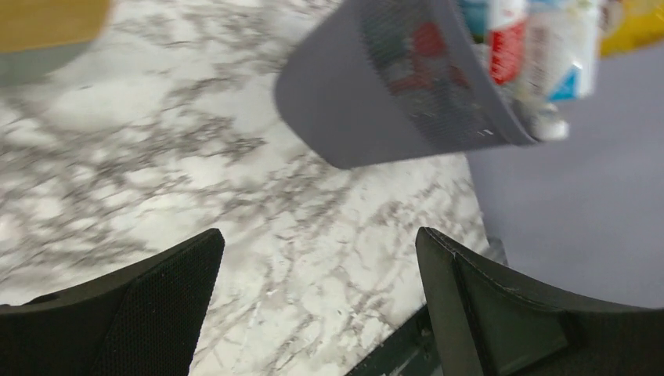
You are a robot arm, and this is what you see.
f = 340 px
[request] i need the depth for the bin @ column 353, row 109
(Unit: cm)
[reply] around 40.9 centimetres
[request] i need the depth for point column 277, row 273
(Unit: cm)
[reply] around 47.3 centimetres
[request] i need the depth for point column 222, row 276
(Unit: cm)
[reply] around 42.3 centimetres
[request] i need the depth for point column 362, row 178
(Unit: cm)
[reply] around 60.6 centimetres
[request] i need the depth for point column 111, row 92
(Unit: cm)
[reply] around 36.8 centimetres
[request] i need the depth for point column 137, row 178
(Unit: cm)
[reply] around 37.4 centimetres
